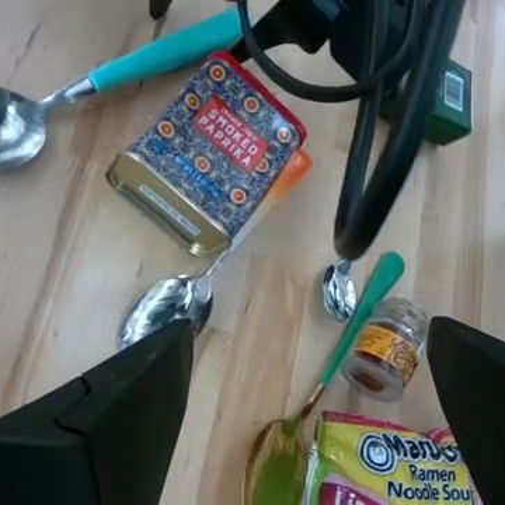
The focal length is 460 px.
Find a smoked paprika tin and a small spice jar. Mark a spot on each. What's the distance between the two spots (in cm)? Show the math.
Smoked paprika tin: at (198, 170), depth ≈ 21.0 cm
Small spice jar: at (387, 351), depth ≈ 26.1 cm
Offset in the image plane ≈ 13.8 cm
Depth offset = 26.1 - 21.0 = 5.1 cm
Total distance = √(offset in the image plane² + depth offset²) = √(13.8² + 5.1²) = 14.7 cm
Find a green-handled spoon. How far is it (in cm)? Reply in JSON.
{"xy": [275, 467], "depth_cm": 23.6}
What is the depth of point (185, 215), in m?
0.213
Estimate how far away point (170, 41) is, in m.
0.246
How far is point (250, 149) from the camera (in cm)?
22.7
